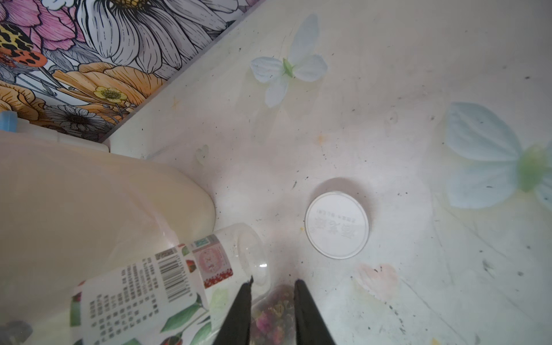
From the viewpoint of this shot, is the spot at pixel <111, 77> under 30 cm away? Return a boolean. false
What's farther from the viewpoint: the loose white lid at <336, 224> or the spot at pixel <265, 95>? the spot at pixel <265, 95>
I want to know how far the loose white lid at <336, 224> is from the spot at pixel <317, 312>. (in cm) 13.7 cm
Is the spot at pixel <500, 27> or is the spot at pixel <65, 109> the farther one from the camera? the spot at pixel <65, 109>
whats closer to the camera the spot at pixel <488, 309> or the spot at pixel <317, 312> the spot at pixel <317, 312>
